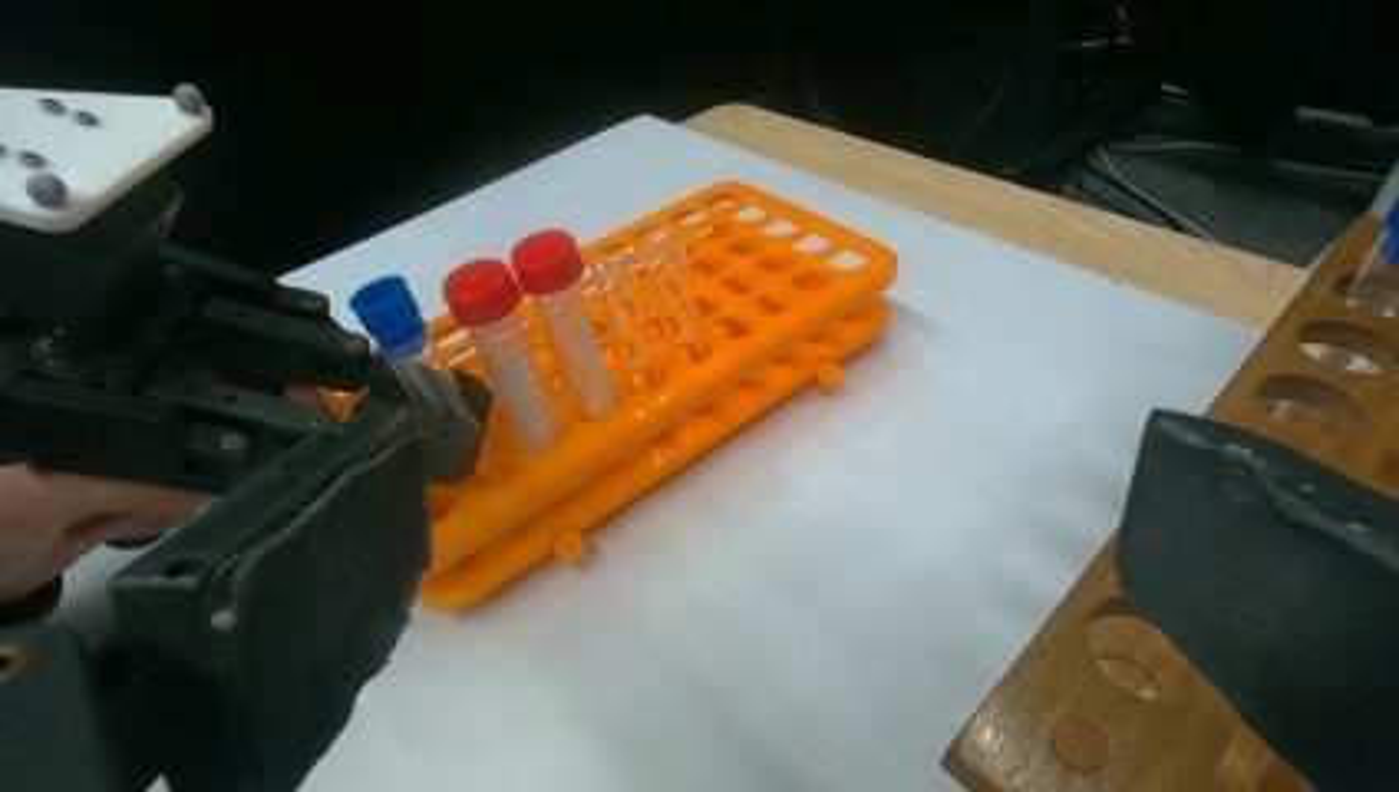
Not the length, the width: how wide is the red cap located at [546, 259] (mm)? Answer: 20 mm
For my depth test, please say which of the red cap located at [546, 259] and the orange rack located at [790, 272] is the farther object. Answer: the orange rack
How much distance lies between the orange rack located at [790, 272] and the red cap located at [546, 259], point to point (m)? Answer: 0.137 m
